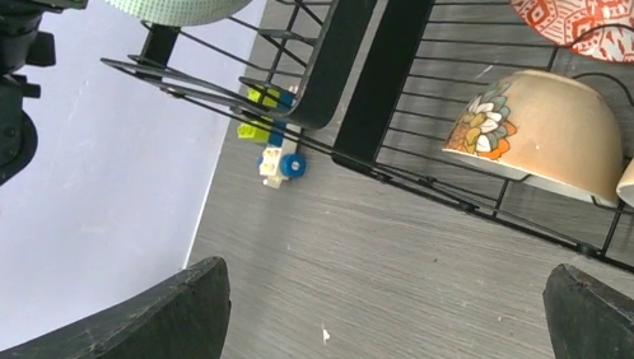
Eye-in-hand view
point (581, 138) / point (418, 161) distance (cm) = 22.5
point (418, 161) behind point (558, 60) (depth) (cm) = 9.5
spatial distance point (209, 203) to point (462, 75) (cm) = 43.4
less depth (point (581, 138) vs point (209, 203)) = point (581, 138)
estimated depth of point (322, 292) (cm) = 55.8
lens-to-point (462, 75) distance (cm) = 48.5
point (171, 172) camera range (cm) = 85.8
